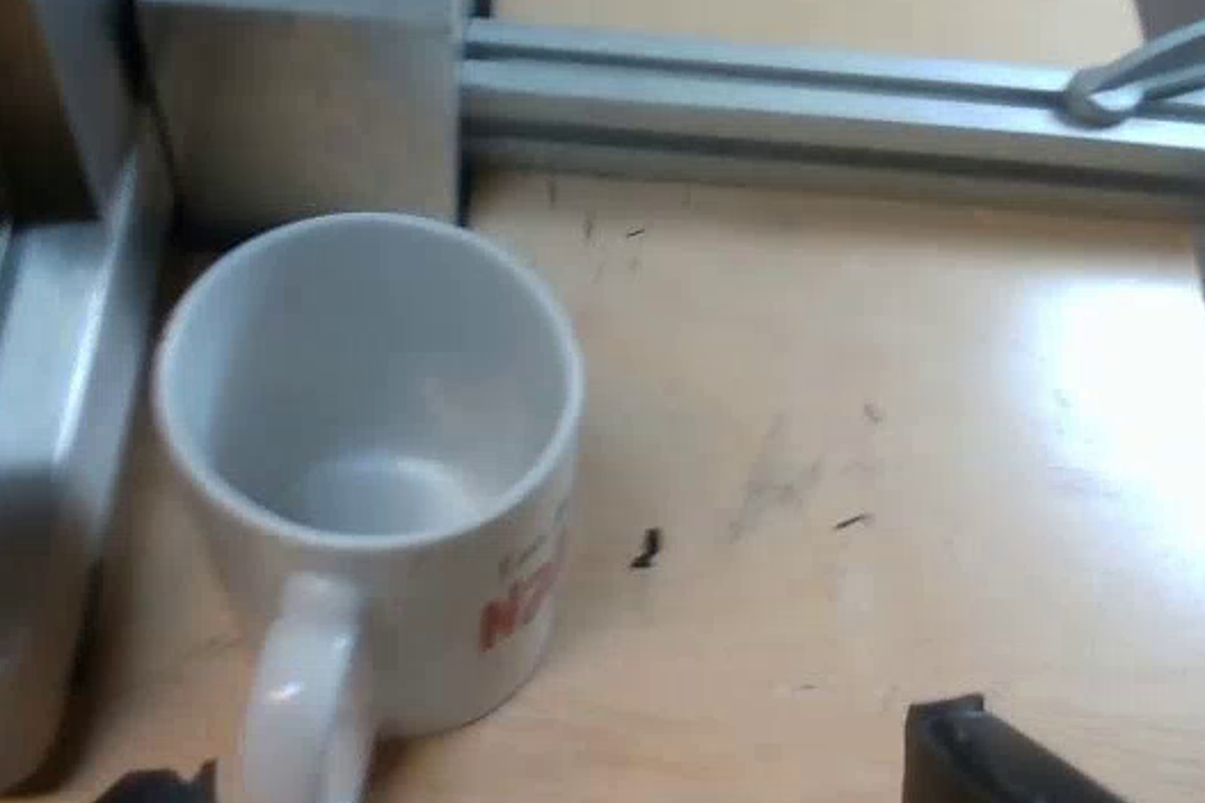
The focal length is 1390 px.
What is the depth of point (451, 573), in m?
0.263
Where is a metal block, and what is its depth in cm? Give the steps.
Pixel: (302, 69)
Edges: (156, 92), (456, 92)
Apparent size = 456 - 156 = 300 px
Actual size ≈ 7.6 cm
Distance from the camera = focal length * actual size / apparent size = 1390 * 7.6 / 300 = 35.2 cm
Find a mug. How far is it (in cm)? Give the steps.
Pixel: (369, 378)
Edges: (326, 218), (451, 727)
Apparent size = sqrt((451 - 326)^2 + (727 - 218)^2) = 524 px
Actual size ≈ 11.9 cm
Distance from the camera = focal length * actual size / apparent size = 1390 * 11.9 / 524 = 31.6 cm
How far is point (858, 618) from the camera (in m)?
0.354
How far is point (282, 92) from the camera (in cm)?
35.7
